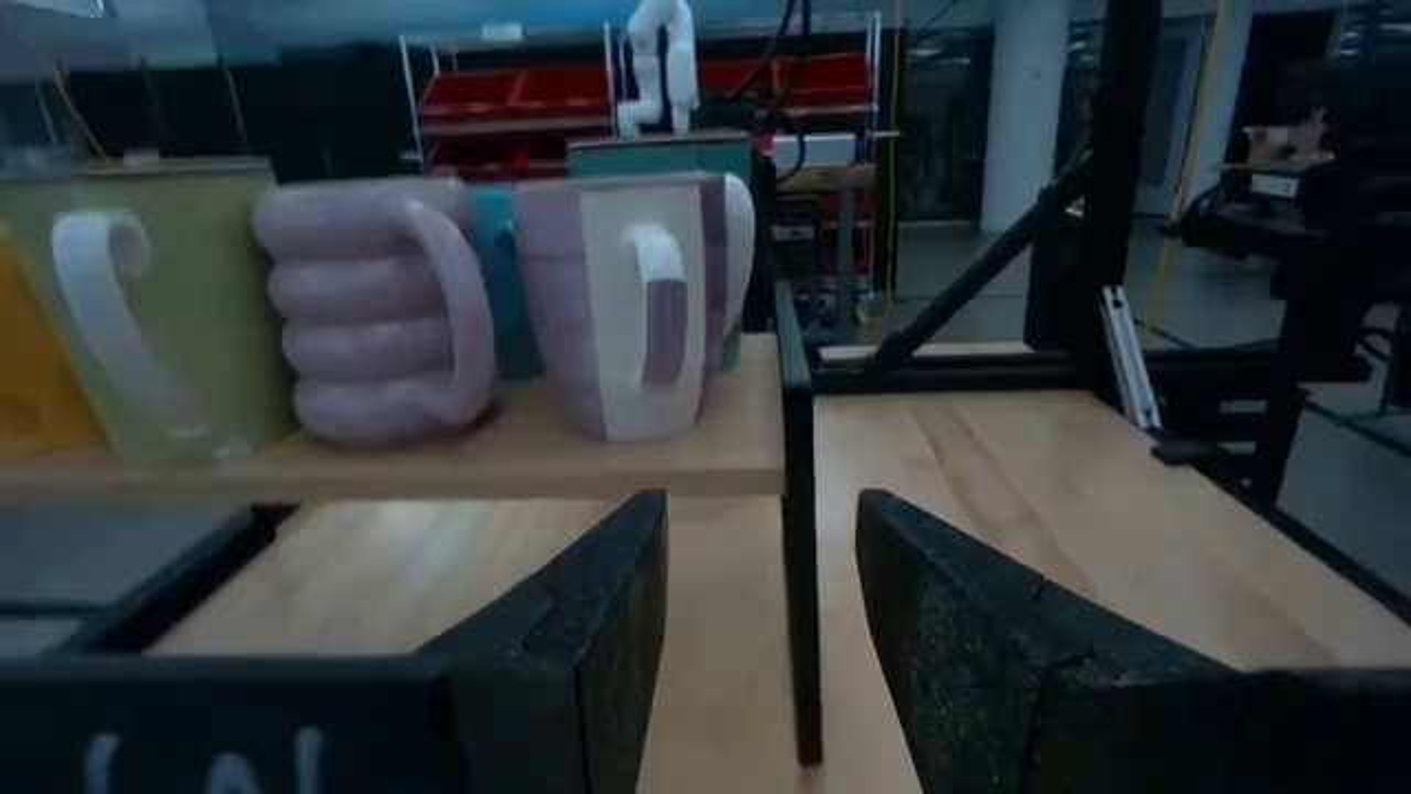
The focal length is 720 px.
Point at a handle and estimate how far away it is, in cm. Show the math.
Location: (100, 243)
Edge pixels: (85, 212), (160, 424)
Apparent size = √((160 - 85)² + (424 - 212)²) = 225 px
Physical size ≈ 8.1 cm
Distance = focal length · physical size / apparent size = 720 · 8.1 / 225 = 25.9 cm
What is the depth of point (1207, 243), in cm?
93.9
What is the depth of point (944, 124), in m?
4.866
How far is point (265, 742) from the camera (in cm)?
3.4
